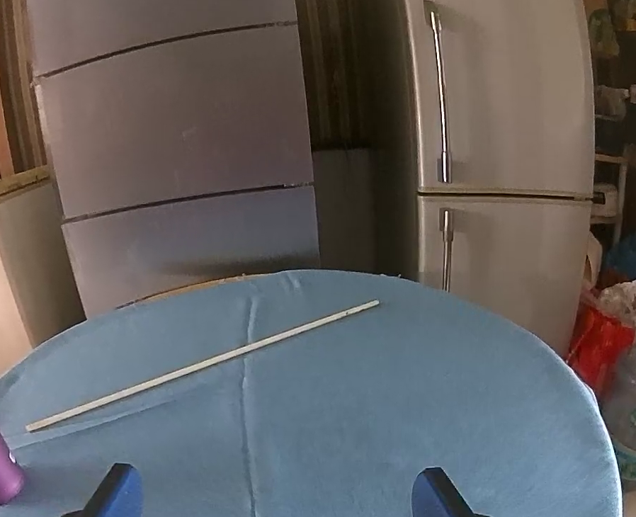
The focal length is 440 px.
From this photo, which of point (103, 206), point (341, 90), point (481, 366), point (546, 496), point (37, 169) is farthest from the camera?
point (341, 90)

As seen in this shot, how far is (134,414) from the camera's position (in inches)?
18.39

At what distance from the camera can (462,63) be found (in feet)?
2.884

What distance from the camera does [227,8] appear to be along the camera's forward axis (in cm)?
76.4

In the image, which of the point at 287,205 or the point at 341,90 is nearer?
the point at 287,205

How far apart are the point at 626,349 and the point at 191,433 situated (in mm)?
1179

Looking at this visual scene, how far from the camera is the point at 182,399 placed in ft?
1.622

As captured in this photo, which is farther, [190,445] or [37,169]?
[37,169]

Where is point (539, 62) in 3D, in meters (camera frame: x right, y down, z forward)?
(0.541, -0.504, 0.891)

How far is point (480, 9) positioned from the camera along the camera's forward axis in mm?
842

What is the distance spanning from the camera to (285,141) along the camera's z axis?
2.866 feet

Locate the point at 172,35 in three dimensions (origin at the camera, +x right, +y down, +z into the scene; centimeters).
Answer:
(-27.3, -46.8, 76.7)

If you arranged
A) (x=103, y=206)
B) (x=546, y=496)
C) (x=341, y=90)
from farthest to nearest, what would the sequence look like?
(x=341, y=90)
(x=103, y=206)
(x=546, y=496)

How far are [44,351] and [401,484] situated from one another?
62.3 centimetres

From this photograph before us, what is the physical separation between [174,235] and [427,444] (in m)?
0.698

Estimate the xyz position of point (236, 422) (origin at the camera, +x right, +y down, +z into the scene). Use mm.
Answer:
(-90, 181, 452)

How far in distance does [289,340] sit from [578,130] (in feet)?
3.028

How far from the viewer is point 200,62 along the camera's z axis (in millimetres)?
796

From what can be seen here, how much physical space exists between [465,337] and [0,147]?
1705mm

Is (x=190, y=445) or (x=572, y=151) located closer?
(x=190, y=445)

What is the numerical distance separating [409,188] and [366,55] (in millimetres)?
652

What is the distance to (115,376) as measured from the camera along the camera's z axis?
549 mm

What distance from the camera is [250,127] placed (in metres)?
0.855
